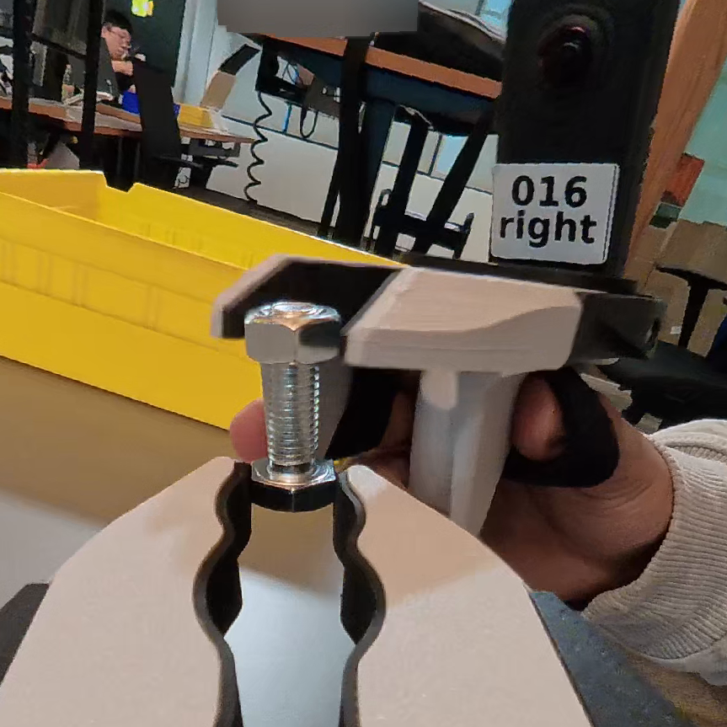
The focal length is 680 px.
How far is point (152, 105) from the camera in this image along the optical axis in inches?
138.76

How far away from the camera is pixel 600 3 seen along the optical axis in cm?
21.9

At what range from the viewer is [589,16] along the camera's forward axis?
0.728 ft

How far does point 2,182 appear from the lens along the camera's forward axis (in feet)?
1.525

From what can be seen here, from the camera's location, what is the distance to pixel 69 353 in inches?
16.88

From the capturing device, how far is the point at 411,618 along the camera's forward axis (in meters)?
0.084
